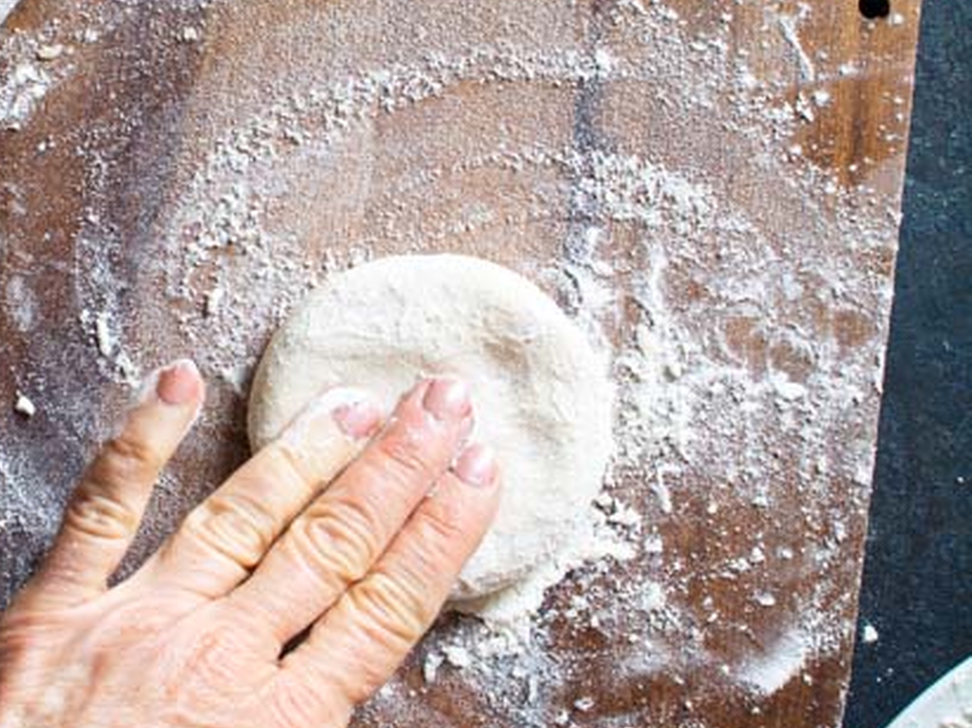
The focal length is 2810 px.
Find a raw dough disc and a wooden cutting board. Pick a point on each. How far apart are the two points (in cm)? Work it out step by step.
Raw dough disc: pixel (500, 374), depth ≈ 69.9 cm
Wooden cutting board: pixel (556, 161), depth ≈ 71.2 cm
Difference across the image ≈ 5.5 cm
Depth difference = 71.2 - 69.9 = 1.3 cm
Distance = sqrt(difference across the image^2 + depth difference^2) = sqrt(5.5^2 + 1.3^2) = 5.7 cm
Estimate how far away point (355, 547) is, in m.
0.672
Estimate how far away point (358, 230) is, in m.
0.712
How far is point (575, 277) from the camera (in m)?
0.710
